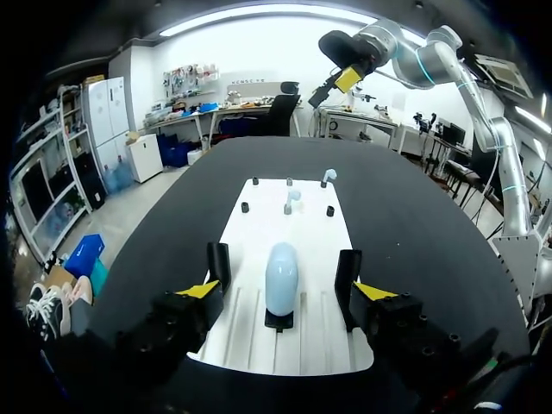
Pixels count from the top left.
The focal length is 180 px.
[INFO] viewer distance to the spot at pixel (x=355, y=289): 96 millimetres
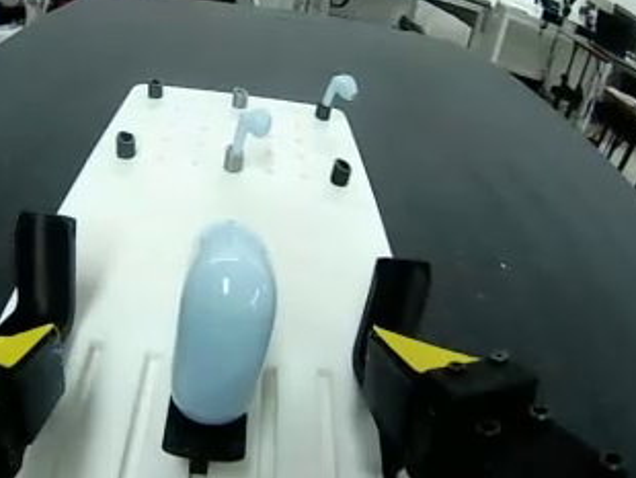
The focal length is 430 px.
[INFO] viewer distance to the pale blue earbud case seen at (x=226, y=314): 92 millimetres
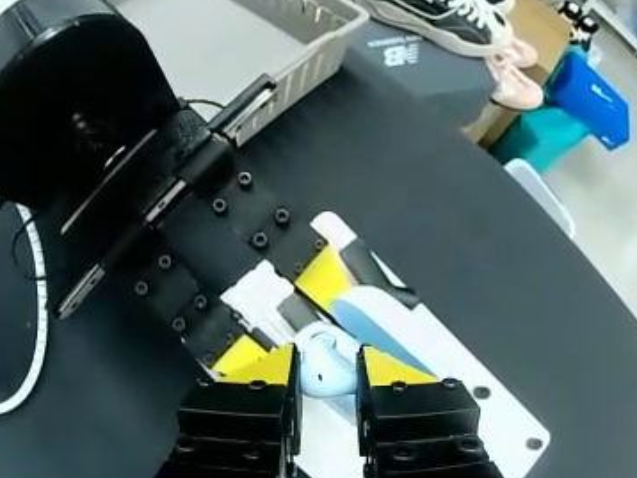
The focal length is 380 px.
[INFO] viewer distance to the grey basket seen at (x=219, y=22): 391 millimetres
